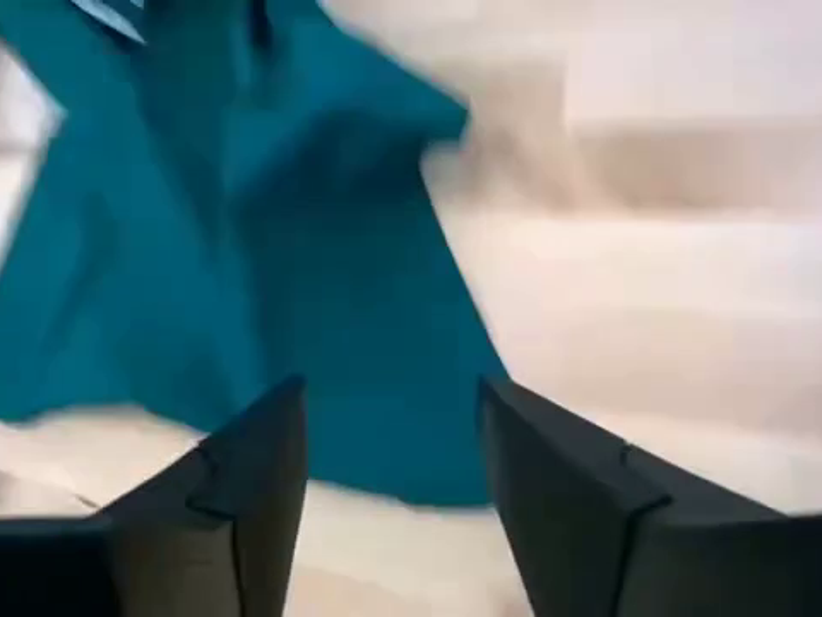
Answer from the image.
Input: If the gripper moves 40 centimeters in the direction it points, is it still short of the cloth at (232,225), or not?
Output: No
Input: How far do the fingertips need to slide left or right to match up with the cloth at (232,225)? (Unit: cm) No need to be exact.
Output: My estimate is 8 centimeters to the left.
